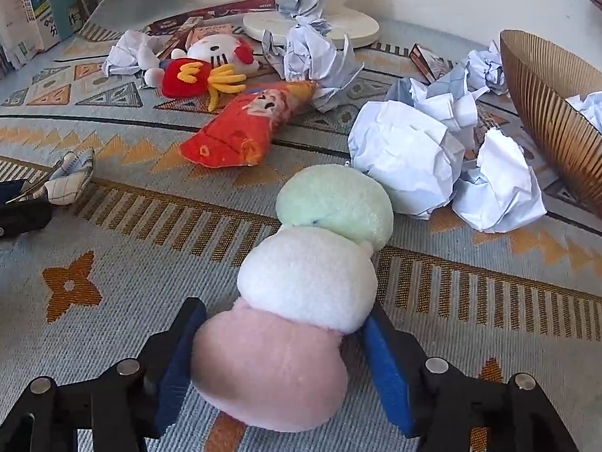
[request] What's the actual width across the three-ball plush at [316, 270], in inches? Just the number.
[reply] 1.8
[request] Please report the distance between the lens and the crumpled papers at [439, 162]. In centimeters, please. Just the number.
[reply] 12.0
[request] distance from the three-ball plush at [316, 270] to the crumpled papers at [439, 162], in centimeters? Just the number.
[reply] 7.2
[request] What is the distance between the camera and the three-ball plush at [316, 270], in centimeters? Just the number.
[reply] 10.2
